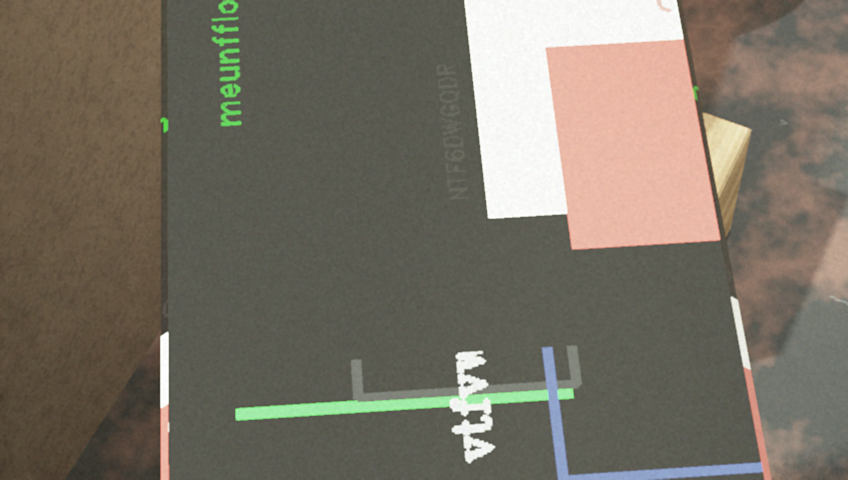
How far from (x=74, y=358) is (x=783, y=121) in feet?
0.62

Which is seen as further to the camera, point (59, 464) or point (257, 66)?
point (59, 464)

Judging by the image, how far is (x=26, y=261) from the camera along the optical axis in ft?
1.30

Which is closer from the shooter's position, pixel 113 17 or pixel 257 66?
pixel 257 66

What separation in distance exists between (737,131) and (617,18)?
0.24m

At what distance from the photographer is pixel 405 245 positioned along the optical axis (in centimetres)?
21.0

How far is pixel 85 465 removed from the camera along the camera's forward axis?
0.46 metres

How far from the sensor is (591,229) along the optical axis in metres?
0.21

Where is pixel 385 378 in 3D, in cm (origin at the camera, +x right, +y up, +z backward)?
(-0.4, -1.4, -20.1)

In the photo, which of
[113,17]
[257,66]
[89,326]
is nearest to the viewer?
[257,66]

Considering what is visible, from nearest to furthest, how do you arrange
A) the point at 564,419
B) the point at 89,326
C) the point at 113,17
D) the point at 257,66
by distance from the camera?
1. the point at 564,419
2. the point at 257,66
3. the point at 113,17
4. the point at 89,326

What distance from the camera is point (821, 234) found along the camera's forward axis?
0.49 meters

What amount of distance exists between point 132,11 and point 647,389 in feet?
0.72

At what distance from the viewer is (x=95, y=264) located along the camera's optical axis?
427 mm

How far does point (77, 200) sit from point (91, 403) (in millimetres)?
64

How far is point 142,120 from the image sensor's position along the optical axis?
422 mm

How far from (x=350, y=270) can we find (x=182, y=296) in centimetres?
1.7

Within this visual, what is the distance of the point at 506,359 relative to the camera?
0.665 ft

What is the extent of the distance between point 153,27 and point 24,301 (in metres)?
0.06

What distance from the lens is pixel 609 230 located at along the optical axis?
0.21m

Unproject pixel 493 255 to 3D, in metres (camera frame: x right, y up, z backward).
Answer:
(0.007, -0.002, -0.209)

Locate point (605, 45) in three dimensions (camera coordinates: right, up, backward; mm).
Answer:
(20, 21, -225)

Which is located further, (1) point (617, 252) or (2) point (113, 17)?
(2) point (113, 17)
